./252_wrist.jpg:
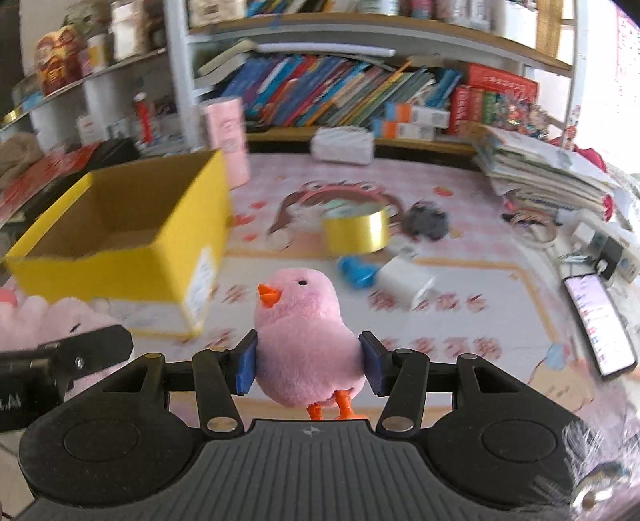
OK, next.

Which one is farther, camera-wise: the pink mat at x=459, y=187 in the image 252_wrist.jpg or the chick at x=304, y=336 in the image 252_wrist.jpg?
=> The pink mat
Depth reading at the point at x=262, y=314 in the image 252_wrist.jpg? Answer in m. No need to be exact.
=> ~0.13 m
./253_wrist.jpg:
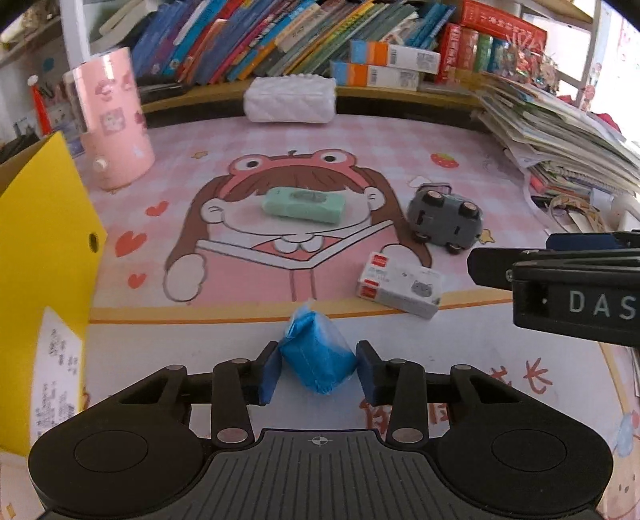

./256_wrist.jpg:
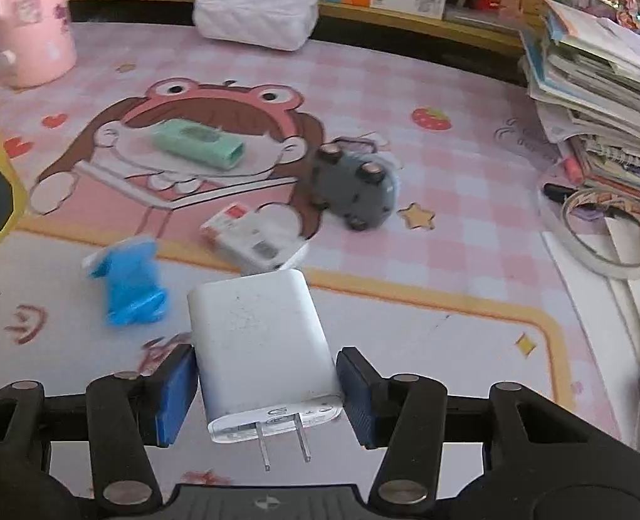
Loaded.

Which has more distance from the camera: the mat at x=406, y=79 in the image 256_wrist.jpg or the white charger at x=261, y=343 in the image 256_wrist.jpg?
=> The mat
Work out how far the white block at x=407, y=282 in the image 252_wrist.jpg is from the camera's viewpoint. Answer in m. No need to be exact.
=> ~0.29 m
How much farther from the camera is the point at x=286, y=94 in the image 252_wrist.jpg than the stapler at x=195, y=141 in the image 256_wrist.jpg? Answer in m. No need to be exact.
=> 0.32 m
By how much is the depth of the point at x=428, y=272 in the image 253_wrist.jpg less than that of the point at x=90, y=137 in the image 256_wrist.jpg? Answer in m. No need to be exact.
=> 0.14 m
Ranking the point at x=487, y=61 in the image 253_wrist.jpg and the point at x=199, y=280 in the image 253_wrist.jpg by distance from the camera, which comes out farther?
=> The point at x=487, y=61 in the image 253_wrist.jpg
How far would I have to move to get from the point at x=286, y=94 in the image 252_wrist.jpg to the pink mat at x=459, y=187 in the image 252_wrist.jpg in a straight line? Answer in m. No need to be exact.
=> ~0.45 m
